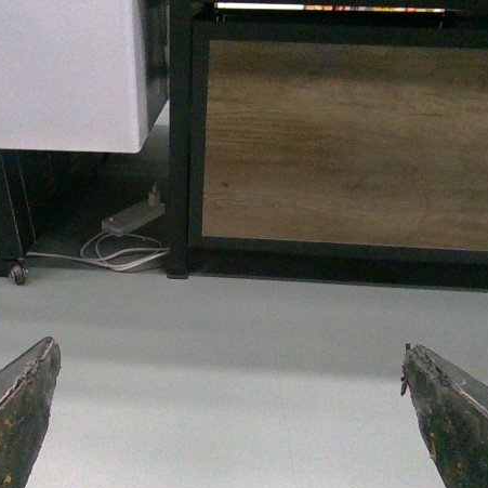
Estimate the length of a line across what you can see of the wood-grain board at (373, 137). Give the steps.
Actual size ~ 42.1 cm
Opposite edges: (370, 243), (376, 47)
Size in the image = sqrt((376 - 370)**2 + (243 - 47)**2) = 196 px
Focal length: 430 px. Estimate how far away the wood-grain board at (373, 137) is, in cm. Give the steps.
Distance from the camera = focal length * actual size / size in the image = 430 * 42.1 / 196 = 92.4 cm
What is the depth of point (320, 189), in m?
0.960
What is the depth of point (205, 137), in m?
0.912
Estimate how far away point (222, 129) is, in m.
0.906
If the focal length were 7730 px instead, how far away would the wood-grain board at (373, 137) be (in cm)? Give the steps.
Distance from the camera = focal length * actual size / size in the image = 7730 * 42.1 / 196 = 1660.4 cm
